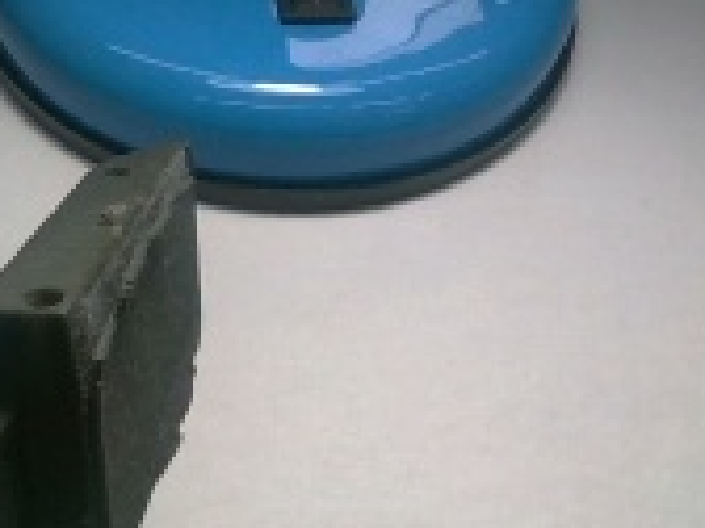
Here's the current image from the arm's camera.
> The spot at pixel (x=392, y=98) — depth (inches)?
6.9 in
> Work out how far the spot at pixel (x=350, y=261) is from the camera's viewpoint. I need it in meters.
0.177 m
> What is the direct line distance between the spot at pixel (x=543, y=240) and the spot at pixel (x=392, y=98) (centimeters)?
4.3 cm
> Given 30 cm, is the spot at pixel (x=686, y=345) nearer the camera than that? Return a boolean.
True
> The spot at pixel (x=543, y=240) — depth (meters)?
0.186 m
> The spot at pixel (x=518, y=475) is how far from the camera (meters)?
0.156 m
